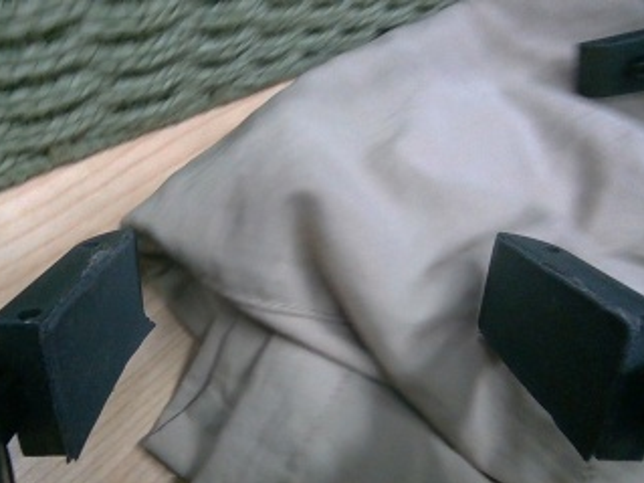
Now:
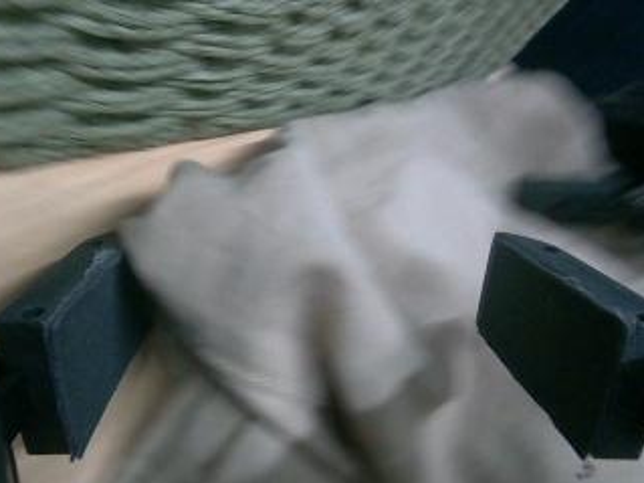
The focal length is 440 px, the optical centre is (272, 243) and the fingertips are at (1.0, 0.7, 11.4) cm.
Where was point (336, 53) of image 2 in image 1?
out of view
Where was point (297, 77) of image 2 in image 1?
[303, 26]
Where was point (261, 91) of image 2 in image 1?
[270, 48]
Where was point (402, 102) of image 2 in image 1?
[427, 18]
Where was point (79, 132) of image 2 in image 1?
[116, 120]
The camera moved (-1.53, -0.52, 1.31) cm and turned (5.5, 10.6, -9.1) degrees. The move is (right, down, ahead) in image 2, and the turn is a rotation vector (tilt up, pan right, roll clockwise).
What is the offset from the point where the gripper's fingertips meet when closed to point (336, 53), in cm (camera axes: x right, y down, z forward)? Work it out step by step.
Match in image 1: out of view, so can't triangulate
Estimated depth ≈ 14.6 cm
Right of the camera = (x - centre x) · depth / focal length = (336 - 272) · 14.6 / 440 = 2.1 cm
Down from the camera = (y - centre y) · depth / focal length = (53 - 243) · 14.6 / 440 = -6.3 cm
From the fingertips = (right, down, depth) - fingertips = (2.1, -6.3, 14.6) - (1.0, 0.7, 11.4) = (1.1, -7.0, 3.2) cm
Would the fingertips close on that exact spot? no
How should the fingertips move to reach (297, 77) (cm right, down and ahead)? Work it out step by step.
Match in image 1: (303, 26)
Lens distortion: small
Corrected for the turn = (303, 26) rotated by (-5.5, -10.6, 9.1) degrees = (251, 78)
Parallax in x = 251 - 297 = -46 px
Pixels from centre = 251 - 272 = -21 px
Depth = (focal length · move right - pixels from centre · move ahead) / parallax = (440 · (-1.53) - (-21) · 1.31) / (-46) = (-673.2 - (-27.51)) / (-46) = -645.69 / (-46) = 14.0 cm
Right of the camera = (x - centre x) · depth / focal length = (297 - 272) · 14.0 / 440 = 0.8 cm
Down from the camera = (y - centre y) · depth / focal length = (77 - 243) · 14.0 / 440 = -5.3 cm
From the fingertips = (right, down, depth) - fingertips = (0.8, -5.3, 14.0) - (1.0, 0.7, 11.4) = (-0.2, -6.0, 2.6) cm
Would the fingertips close on that exact spot? no
